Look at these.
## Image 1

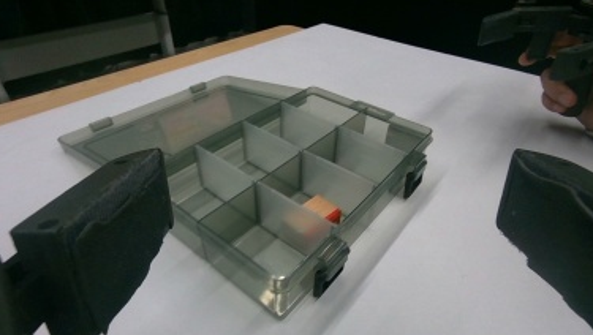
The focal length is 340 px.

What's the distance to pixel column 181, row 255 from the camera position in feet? 0.7 feet
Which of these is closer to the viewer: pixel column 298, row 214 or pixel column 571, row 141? pixel column 298, row 214
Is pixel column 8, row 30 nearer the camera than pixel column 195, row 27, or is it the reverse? pixel column 8, row 30
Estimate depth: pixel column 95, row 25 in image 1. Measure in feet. 5.5 feet
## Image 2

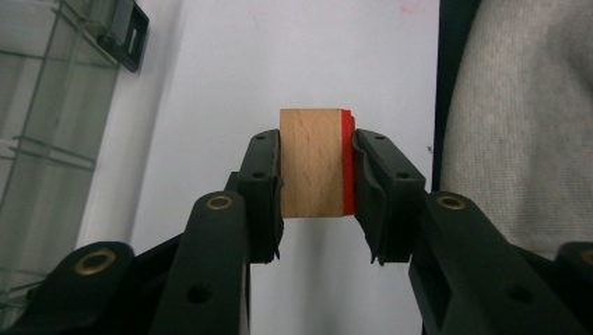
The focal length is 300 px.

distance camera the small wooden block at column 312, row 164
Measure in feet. 0.3 feet
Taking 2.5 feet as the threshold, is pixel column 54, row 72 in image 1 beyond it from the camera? yes
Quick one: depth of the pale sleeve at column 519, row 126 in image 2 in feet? 0.5 feet
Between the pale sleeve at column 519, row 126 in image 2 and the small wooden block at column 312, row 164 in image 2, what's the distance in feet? 0.4 feet
